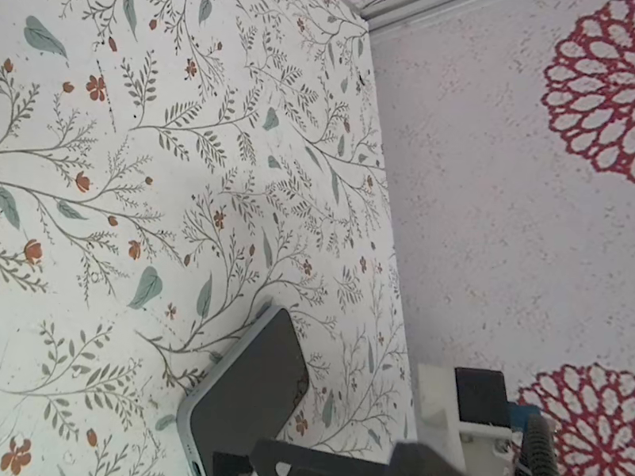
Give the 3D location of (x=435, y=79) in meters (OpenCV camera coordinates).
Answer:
(0.151, -0.210, 0.812)

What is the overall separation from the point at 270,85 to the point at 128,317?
10.92 inches

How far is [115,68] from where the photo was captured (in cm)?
32.5

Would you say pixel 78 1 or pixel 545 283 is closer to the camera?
pixel 78 1

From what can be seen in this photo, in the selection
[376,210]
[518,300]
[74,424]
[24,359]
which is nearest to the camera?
[24,359]

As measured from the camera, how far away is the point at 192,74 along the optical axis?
402 mm

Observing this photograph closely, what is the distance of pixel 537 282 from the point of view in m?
0.748

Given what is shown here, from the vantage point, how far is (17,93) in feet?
0.836

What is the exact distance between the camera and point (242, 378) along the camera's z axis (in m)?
0.399

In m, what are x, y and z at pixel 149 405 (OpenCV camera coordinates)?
(-0.104, 0.098, 0.327)

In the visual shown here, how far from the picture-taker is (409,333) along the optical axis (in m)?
0.804

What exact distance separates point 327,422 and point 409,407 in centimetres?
20.5

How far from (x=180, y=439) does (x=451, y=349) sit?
49.6 centimetres

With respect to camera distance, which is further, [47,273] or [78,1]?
[78,1]

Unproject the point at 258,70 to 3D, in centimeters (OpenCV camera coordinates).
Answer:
(-5.6, -14.7, 49.7)

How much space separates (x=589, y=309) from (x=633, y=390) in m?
0.079

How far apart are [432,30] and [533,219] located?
273 millimetres

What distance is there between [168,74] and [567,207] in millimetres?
528

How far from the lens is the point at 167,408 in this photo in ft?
1.121

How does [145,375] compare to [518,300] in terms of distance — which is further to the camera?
[518,300]

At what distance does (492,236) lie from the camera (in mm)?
770

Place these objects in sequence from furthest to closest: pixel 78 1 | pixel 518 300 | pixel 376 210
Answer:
pixel 518 300
pixel 376 210
pixel 78 1

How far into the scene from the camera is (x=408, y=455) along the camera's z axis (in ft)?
0.345
